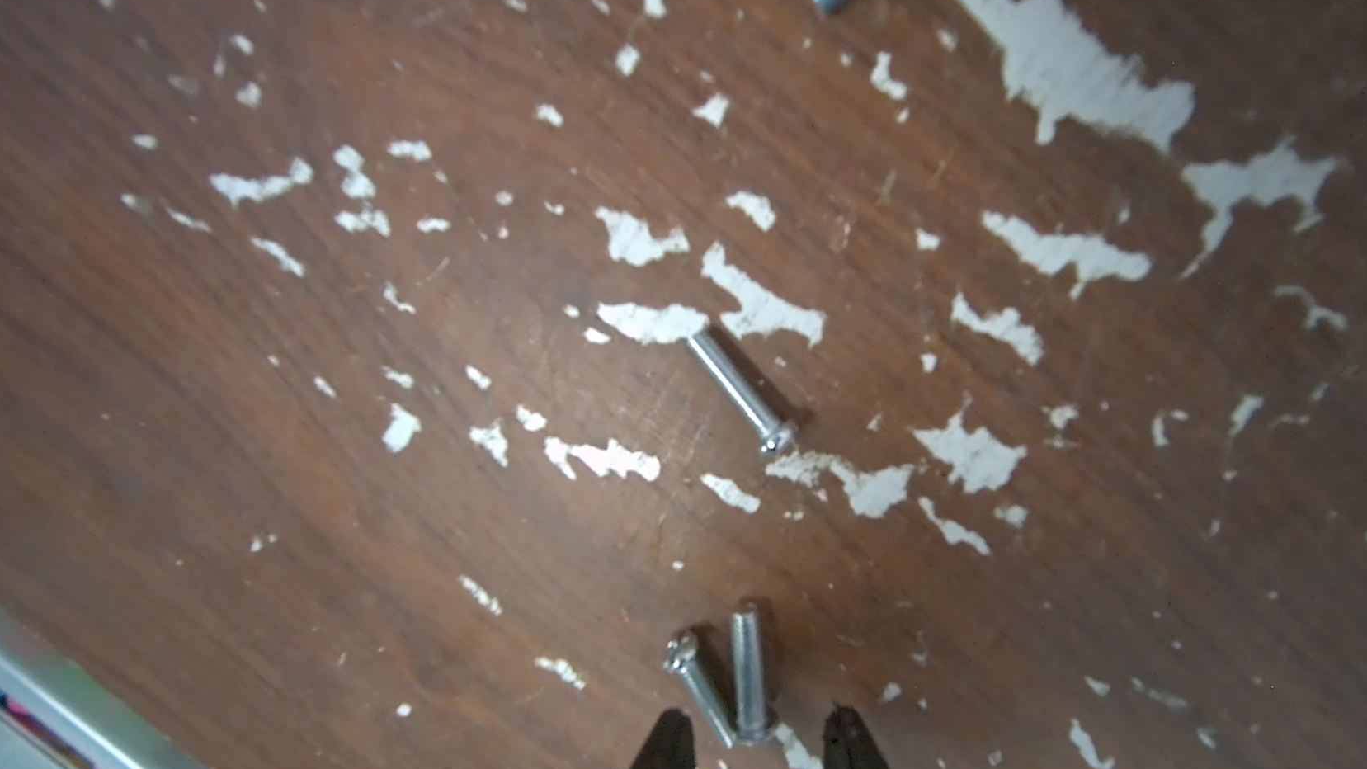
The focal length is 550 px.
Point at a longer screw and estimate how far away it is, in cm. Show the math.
Location: (746, 620)
Opposite edges: (745, 609), (753, 743)
Span in the image = √((753 − 745)² + (743 − 609)²) = 134 px
Real span ≈ 2.5 cm
Depth = focal length × real span ÷ span in the image = 550 × 2.5 ÷ 134 = 10.3 cm
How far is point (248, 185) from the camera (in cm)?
9.8
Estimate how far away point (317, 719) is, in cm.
12.6
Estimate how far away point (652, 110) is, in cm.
8.5
